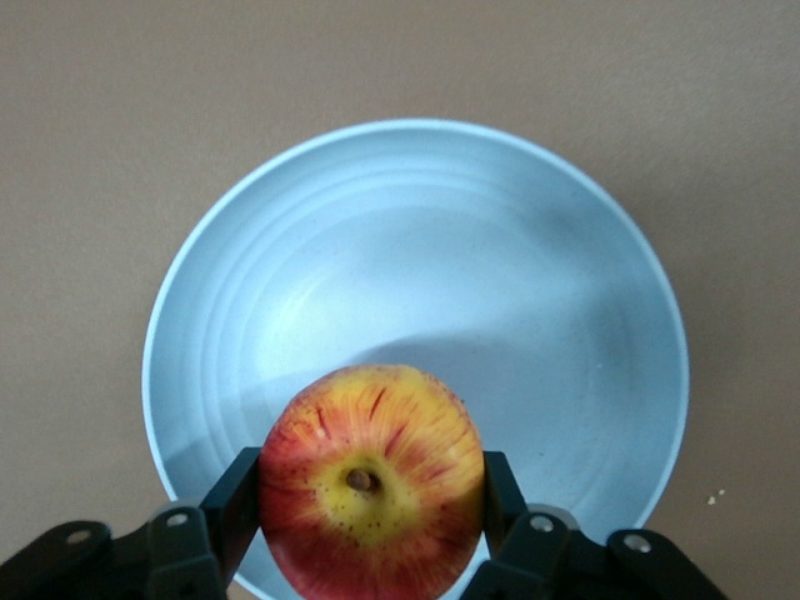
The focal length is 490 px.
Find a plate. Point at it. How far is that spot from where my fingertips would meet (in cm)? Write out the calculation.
Where the fingertips would meet: pixel (373, 488), depth: about 16.4 cm
Plate: pixel (448, 249), depth: about 19.0 cm
Forward = object depth - fingertip depth = 19.0 - 16.4 = 2.6 cm
Right of the fingertips: about 2.8 cm
Down from the fingertips: about -8.4 cm
Straight-line distance = sqrt(forward^2 + right^2 + down^2) = sqrt(2.6^2 + 2.8^2 + (-8.4)^2) = 9.2 cm
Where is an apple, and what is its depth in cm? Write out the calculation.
Pixel: (370, 461)
Edge pixels: (259, 482), (483, 482)
Size in the image = 483 - 259 = 224 px
Actual size: about 6.3 cm
Depth = focal length * actual size / size in the image = 490 * 6.3 / 224 = 13.8 cm
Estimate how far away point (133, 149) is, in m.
0.19
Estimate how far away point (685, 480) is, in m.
0.21
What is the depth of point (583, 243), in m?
0.18
